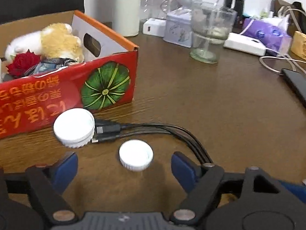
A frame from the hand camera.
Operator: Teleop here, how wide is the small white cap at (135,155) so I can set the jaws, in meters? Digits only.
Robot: 0.031
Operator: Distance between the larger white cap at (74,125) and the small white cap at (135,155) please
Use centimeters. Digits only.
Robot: 6.4
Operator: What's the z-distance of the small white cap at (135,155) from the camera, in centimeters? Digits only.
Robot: 17.7
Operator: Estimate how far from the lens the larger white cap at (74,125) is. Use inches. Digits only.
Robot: 7.5
